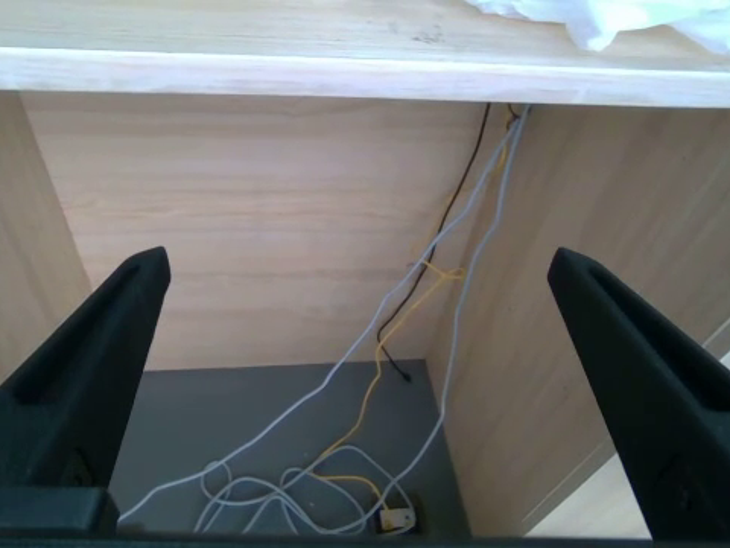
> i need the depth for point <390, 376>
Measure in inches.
It's roughly 46.8 inches from the lens.
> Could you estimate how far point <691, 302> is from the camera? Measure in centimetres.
Roughly 51.4 centimetres.
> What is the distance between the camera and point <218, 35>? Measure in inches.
Roughly 9.4 inches from the viewpoint.
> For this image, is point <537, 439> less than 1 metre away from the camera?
yep
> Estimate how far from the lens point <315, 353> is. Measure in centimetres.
118.0 centimetres, roughly.
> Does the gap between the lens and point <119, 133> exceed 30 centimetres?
yep
